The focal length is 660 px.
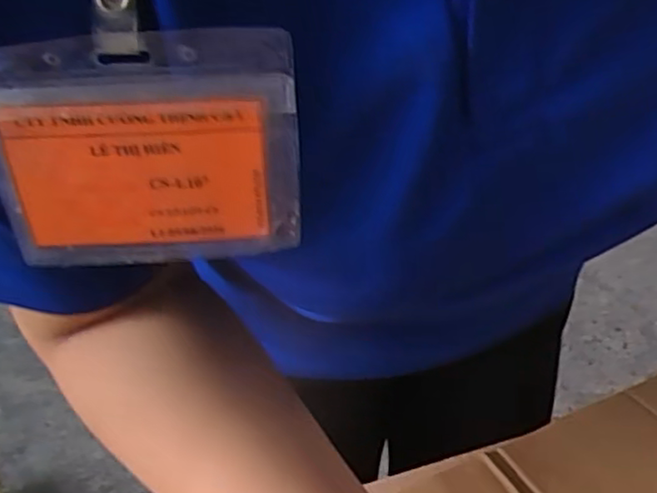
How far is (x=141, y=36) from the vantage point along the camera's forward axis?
195mm

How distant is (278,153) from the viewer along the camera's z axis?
0.22 m

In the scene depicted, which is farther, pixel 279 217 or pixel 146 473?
pixel 146 473

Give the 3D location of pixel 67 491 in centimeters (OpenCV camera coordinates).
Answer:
(-58.1, 54.5, 146.3)

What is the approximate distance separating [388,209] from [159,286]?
5.81 inches

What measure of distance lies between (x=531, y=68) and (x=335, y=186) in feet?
0.25

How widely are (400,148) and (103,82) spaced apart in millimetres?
100

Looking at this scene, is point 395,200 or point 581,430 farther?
point 581,430

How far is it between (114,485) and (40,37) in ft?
5.01

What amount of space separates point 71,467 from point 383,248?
4.941 ft

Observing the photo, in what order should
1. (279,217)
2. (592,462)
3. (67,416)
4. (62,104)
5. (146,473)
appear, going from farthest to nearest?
(67,416) → (592,462) → (146,473) → (279,217) → (62,104)

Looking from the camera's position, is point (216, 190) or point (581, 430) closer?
point (216, 190)

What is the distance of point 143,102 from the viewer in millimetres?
209

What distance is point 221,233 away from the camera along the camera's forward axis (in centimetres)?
23.9

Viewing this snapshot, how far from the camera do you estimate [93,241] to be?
0.23 meters

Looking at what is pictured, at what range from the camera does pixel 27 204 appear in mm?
223

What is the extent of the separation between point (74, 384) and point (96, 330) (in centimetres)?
3.5

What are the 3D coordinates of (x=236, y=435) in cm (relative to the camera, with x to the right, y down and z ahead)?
(-4.0, 8.2, 28.7)

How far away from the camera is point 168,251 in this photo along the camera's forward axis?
0.24 m

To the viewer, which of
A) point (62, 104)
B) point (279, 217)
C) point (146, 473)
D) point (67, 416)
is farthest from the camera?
point (67, 416)

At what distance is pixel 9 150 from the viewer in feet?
0.69

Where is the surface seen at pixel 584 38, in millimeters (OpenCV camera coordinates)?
(86, -70, 226)

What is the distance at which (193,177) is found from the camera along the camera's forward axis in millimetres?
224
